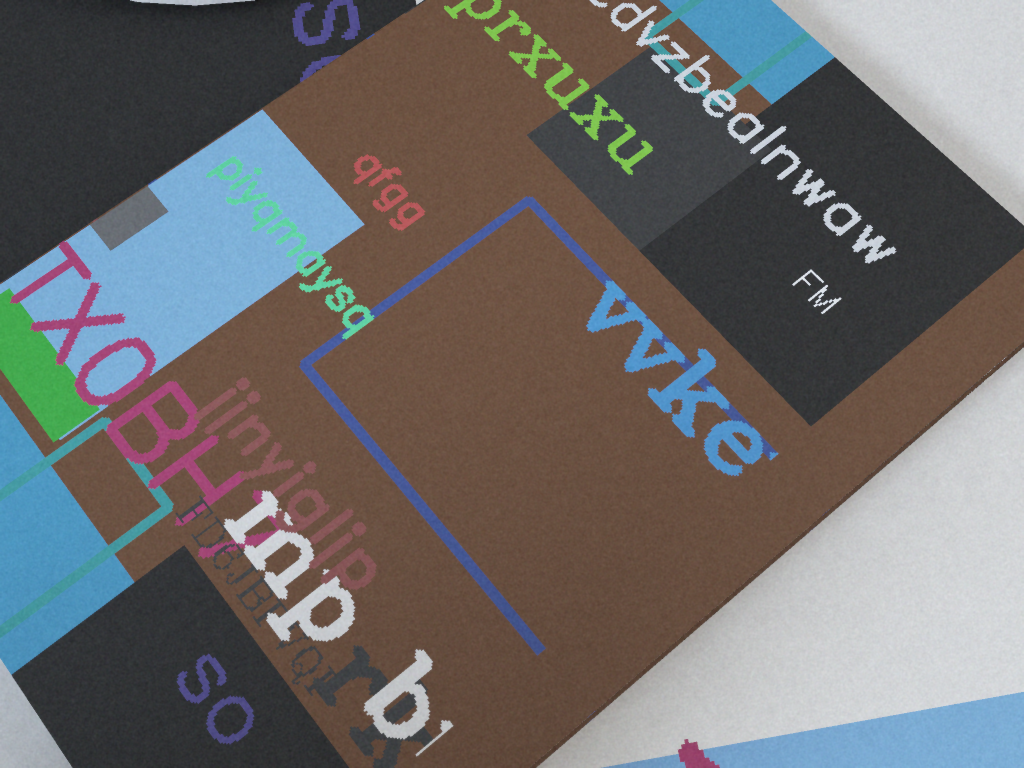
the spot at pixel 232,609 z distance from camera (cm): 21
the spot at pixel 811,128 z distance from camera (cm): 24
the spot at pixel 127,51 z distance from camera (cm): 26
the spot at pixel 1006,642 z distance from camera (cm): 22
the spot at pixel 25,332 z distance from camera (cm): 23
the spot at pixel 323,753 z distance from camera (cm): 20
